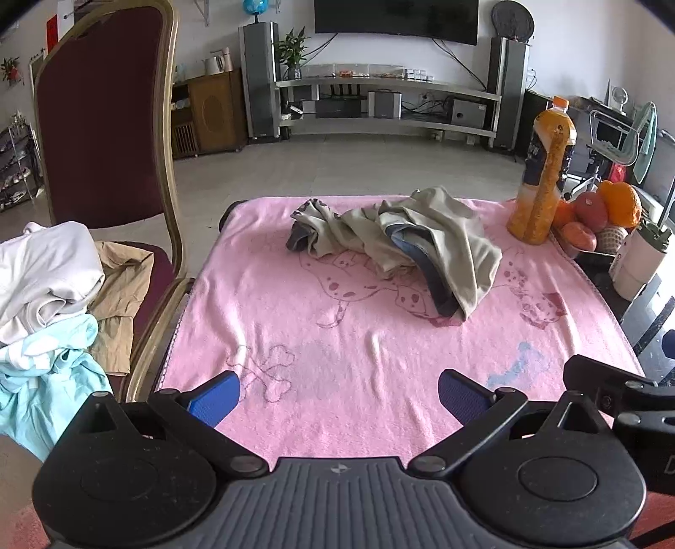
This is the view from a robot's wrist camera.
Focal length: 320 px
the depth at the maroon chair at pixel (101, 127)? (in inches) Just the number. 14.4
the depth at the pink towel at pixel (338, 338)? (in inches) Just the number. 14.7
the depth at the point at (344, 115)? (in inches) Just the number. 80.1
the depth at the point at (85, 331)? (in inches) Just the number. 10.4
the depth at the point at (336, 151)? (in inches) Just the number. 76.7
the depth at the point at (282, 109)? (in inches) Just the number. 78.9
